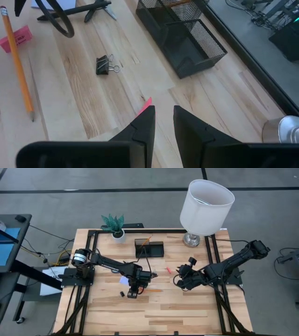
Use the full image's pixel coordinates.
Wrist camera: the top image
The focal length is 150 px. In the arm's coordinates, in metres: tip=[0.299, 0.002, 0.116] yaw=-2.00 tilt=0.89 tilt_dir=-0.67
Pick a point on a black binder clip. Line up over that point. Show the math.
Black binder clip: at (104, 64)
Where the gripper would land: (131, 139)
Offset right in the image ≈ -0.057 m
Offset up in the image ≈ 0.120 m
Image right, in the arm's axes = (cos(yaw), sin(yaw)) = (cos(-2.00), sin(-2.00)) = (-0.416, -0.909)
Image up, in the arm's axes = (-sin(yaw), cos(yaw)) = (0.909, -0.416)
Move = offset right × image right + offset up × image up = -0.057 × (-0.416, -0.909) + 0.120 × (0.909, -0.416) = (0.133, 0.002) m
Target = tip + move = (0.299, 0.002) + (0.133, 0.002) = (0.432, 0.004) m
Length of the move = √(0.133² + 0.002²) = 0.133 m
Already lined up (within 0.02 m)? 0.133 ≥ 0.02, so no
